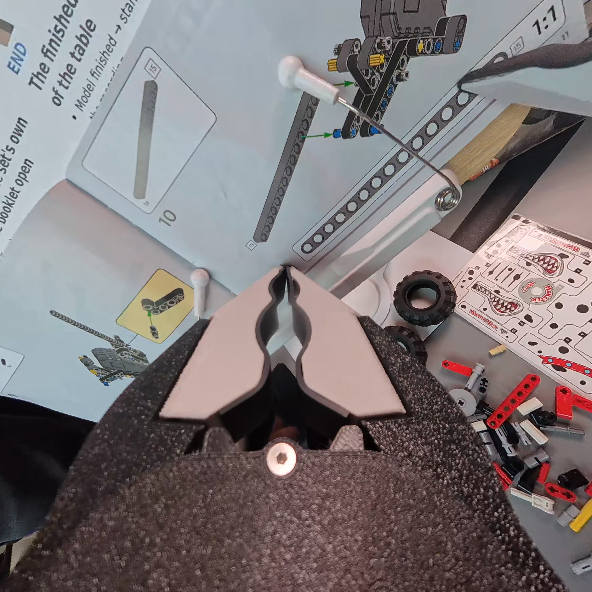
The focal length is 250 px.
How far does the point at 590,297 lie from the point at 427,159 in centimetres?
19.8

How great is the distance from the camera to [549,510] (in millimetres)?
182

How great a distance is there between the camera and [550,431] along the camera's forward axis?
0.644 feet

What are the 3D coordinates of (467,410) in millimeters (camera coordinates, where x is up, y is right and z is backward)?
(-101, 152, -226)

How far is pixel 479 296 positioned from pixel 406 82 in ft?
0.678

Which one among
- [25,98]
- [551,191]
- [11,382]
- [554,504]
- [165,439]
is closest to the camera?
[165,439]

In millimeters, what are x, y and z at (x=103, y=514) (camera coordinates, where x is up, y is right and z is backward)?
(-39, -34, -45)

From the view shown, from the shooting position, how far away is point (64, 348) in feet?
0.457

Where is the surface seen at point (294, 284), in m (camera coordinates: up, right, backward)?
(0.005, -0.001, -0.120)

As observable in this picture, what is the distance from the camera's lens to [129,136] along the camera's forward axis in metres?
0.107

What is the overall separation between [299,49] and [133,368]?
18.3 centimetres

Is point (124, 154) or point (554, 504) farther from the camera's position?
point (554, 504)

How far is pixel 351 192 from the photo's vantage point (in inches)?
5.09

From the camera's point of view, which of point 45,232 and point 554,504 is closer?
point 45,232

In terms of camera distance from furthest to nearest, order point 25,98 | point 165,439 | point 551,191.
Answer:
1. point 551,191
2. point 25,98
3. point 165,439

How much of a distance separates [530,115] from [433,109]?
0.578 ft

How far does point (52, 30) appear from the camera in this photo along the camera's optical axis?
9.0cm

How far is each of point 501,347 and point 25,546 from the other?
410.3 cm

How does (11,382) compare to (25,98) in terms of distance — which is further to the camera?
(11,382)

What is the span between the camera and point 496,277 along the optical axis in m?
0.239

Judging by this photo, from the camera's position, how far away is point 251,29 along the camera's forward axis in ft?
0.314

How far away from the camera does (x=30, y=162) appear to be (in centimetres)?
10.3

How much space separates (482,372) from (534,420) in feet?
0.147
